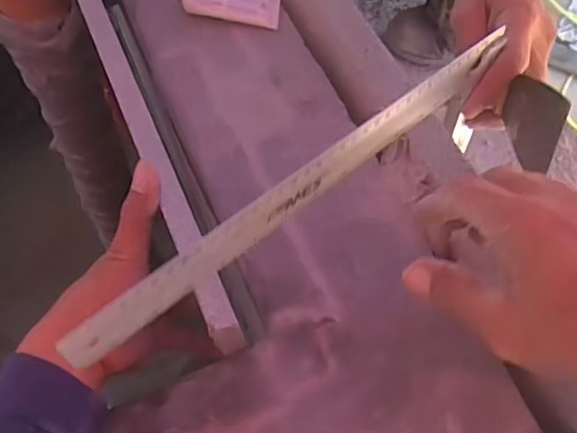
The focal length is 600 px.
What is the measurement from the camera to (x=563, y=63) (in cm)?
199.3

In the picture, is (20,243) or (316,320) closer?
(316,320)

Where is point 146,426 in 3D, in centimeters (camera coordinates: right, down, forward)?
(-9.4, 13.9, 39.7)

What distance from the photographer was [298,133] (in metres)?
0.510

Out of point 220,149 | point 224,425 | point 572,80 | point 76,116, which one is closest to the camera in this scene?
point 224,425

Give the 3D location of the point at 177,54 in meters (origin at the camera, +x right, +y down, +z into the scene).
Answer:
(-0.102, -0.150, 0.553)

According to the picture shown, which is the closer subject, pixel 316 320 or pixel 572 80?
pixel 316 320

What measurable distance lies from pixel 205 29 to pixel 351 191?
221mm

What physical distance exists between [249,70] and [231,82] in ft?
0.068

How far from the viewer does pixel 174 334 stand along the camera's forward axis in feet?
1.561

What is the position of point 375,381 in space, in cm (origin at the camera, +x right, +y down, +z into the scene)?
(6.1, 11.4, 41.3)

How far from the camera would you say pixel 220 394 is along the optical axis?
1.333 ft

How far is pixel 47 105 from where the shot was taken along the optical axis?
2.647 feet

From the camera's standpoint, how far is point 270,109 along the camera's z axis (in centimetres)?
52.4

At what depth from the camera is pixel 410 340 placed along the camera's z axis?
423 millimetres

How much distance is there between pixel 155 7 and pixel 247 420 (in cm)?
38.5

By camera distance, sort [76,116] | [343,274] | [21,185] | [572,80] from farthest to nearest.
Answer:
[572,80], [21,185], [76,116], [343,274]

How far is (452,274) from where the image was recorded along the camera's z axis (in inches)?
12.62

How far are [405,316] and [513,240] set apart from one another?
0.516 ft

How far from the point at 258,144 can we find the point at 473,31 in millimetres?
195

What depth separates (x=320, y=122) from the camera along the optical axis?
514mm

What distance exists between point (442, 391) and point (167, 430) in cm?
18.7

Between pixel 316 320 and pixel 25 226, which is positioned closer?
pixel 316 320
